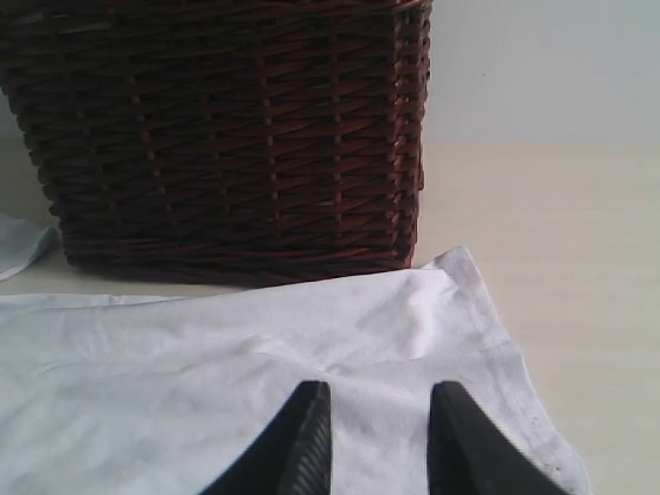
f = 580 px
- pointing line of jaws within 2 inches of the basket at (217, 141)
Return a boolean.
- False
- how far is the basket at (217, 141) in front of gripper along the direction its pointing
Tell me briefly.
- 11.4 inches.
